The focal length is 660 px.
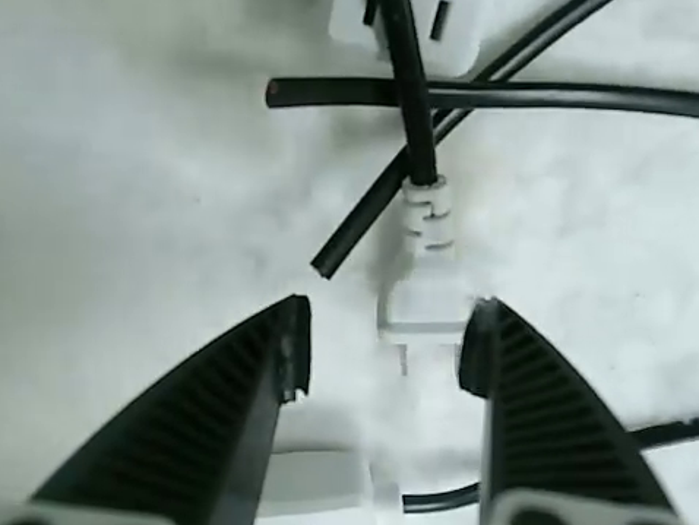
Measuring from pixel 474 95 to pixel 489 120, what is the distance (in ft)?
0.035

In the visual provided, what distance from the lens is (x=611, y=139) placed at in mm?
144

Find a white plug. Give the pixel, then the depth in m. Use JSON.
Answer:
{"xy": [421, 304], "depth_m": 0.148}

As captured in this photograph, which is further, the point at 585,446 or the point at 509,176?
the point at 509,176

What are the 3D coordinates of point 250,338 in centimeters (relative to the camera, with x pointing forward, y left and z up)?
(12.0, 1.8, -1.4)

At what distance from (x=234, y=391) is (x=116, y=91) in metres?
0.074

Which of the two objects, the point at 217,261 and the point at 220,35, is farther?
the point at 217,261

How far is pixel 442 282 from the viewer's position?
146mm

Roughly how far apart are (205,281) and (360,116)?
0.054 m

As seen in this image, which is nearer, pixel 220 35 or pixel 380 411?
pixel 220 35

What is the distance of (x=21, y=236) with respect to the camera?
153mm

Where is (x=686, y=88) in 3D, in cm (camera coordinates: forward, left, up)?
(13.9, -7.0, 3.6)

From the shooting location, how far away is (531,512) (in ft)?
0.258

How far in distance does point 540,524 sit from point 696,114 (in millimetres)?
100

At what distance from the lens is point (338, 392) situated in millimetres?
173

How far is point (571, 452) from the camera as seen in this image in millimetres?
91

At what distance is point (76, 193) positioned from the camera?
149 millimetres

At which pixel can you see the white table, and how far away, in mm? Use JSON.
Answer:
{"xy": [47, 101], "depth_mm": 141}

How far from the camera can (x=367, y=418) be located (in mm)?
176
